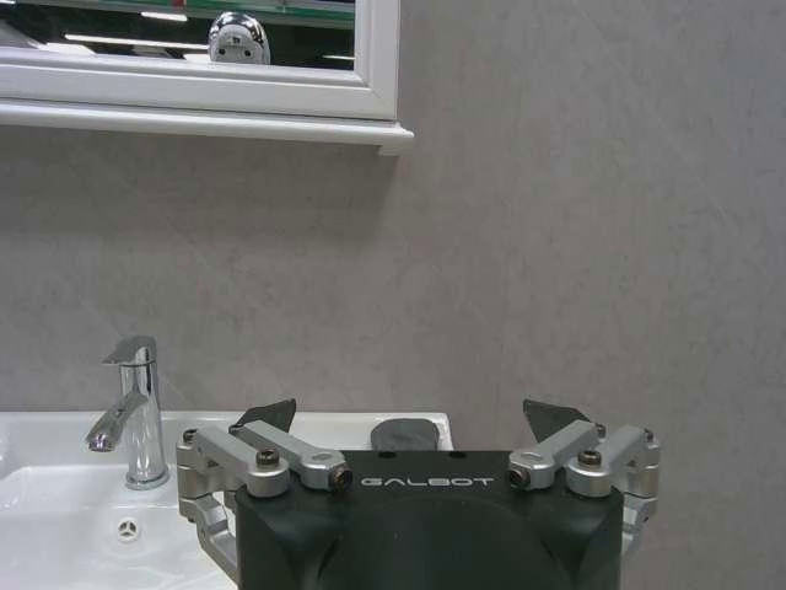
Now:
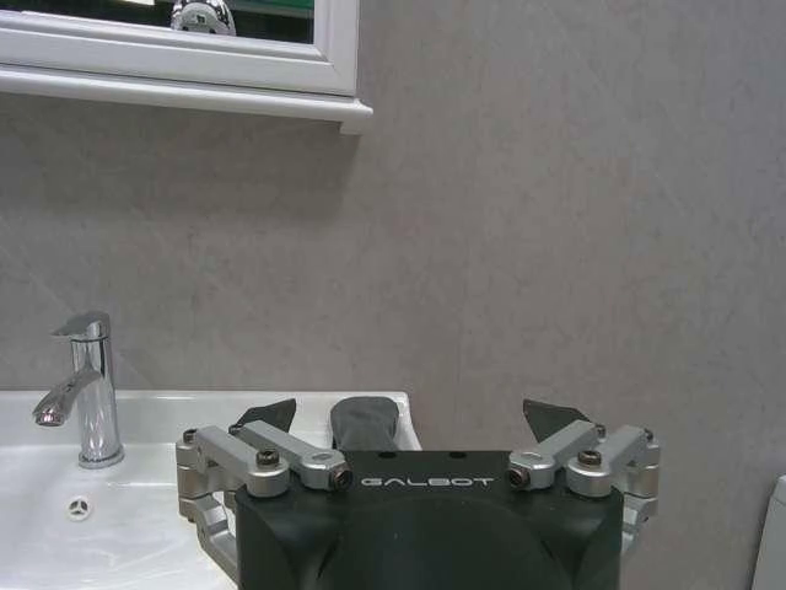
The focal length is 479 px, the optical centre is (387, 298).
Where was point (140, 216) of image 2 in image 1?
[183, 241]
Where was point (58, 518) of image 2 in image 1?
[108, 539]
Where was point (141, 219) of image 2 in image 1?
[185, 244]
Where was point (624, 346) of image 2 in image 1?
[671, 364]
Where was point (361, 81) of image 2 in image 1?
[401, 104]
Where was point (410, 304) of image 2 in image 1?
[450, 324]
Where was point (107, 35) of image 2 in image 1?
[155, 70]
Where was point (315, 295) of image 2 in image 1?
[354, 316]
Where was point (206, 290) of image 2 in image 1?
[247, 313]
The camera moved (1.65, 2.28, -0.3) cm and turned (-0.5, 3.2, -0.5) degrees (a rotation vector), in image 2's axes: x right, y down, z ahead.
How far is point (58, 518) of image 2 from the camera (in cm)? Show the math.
In image 1: (108, 539)
Lens distortion: small
With the camera's turn undone = (108, 539) rotated by (0.5, -3.2, 0.5) degrees = (70, 540)
Parallax in y = 540 − 518 = 22 px
Pixels from centre = 540 − 298 = 242 px
Depth = (focal length × move down − pixels from centre × move ahead) / parallax = (479 × 2.28 − 242 × (-0.3)) / 22 = (1092.12 − (-72.6)) / 22 = 1164.72 / 22 = 52.9 cm
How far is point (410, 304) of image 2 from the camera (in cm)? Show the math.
In image 1: (450, 324)
Lens distortion: small
With the camera's turn undone = (450, 324) rotated by (0.5, -3.2, 0.5) degrees = (423, 320)
Parallax in y = 320 − 304 = 16 px
Pixels from centre = 320 − 298 = 22 px
Depth = (focal length × move down − pixels from centre × move ahead) / parallax = (479 × 2.28 − 22 × (-0.3)) / 16 = (1092.12 − (-6.6)) / 16 = 1098.72 / 16 = 68.7 cm
